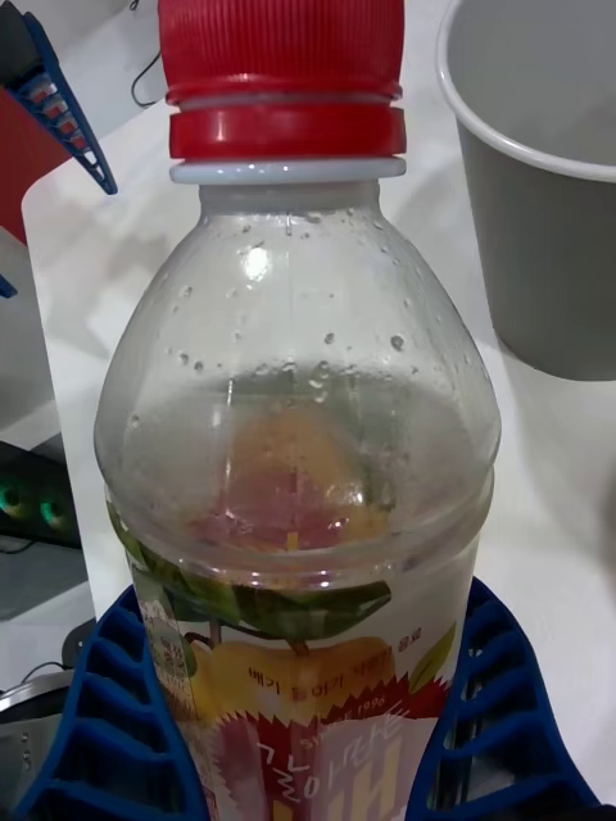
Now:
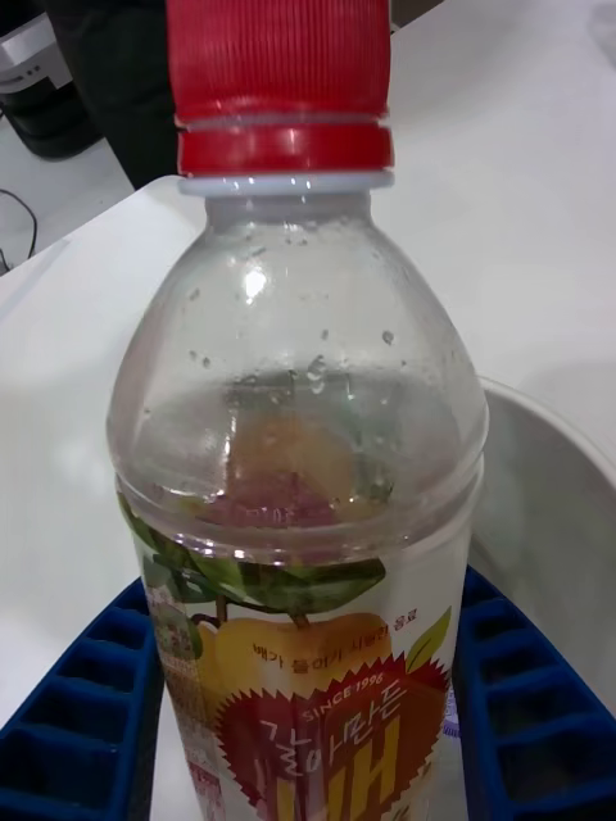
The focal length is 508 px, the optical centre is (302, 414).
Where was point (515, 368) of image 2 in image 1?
out of view
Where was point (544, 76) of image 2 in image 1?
out of view
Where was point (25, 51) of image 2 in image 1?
out of view
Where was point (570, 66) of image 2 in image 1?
out of view
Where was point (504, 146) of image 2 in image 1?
out of view
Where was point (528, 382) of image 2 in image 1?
out of view
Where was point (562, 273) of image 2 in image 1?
out of view
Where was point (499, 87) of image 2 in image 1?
out of view
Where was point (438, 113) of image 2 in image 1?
out of view
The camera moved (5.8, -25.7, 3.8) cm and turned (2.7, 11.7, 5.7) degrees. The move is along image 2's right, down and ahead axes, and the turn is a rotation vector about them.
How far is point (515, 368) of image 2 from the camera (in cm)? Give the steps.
In image 1: out of view, so can't triangulate
Estimated depth ≈ 48.0 cm
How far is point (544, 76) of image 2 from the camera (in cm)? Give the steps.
In image 1: out of view, so can't triangulate
Estimated depth ≈ 63.1 cm
